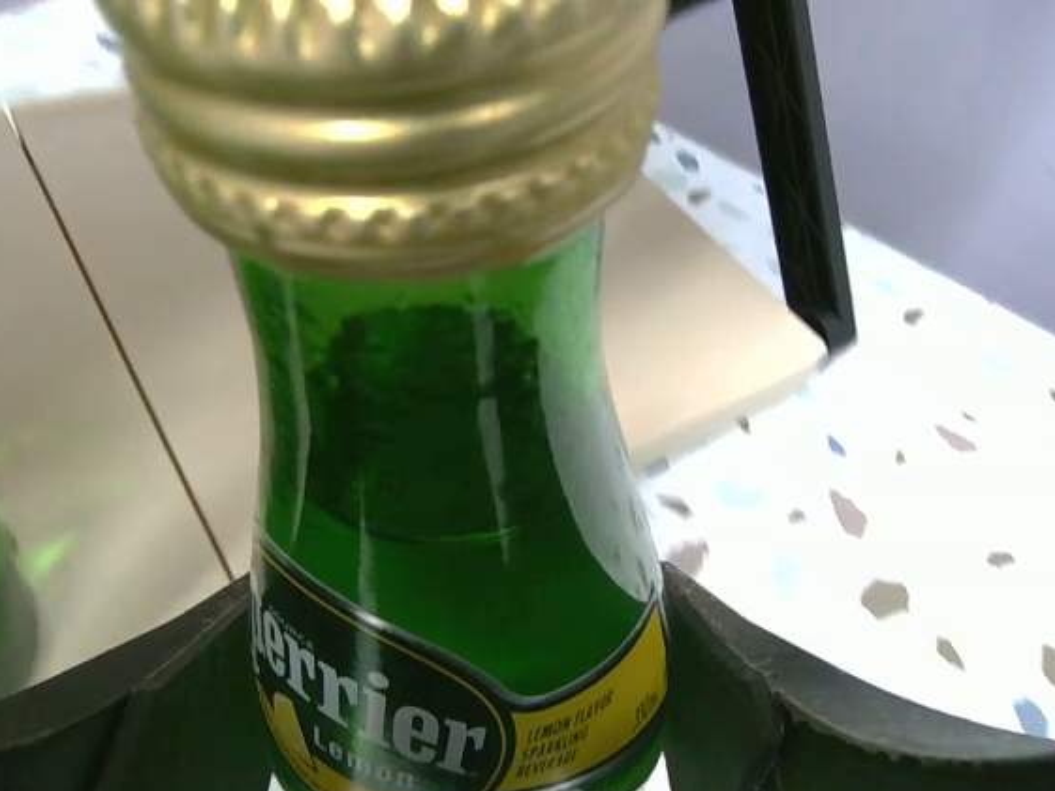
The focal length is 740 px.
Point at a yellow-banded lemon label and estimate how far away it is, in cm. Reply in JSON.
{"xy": [401, 737], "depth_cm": 8.9}
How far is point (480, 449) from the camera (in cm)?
7.5
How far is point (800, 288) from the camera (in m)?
0.306
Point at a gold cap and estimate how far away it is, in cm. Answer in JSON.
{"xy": [360, 139], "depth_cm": 5.4}
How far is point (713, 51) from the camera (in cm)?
41.8
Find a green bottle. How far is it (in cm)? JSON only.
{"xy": [407, 170], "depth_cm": 5.6}
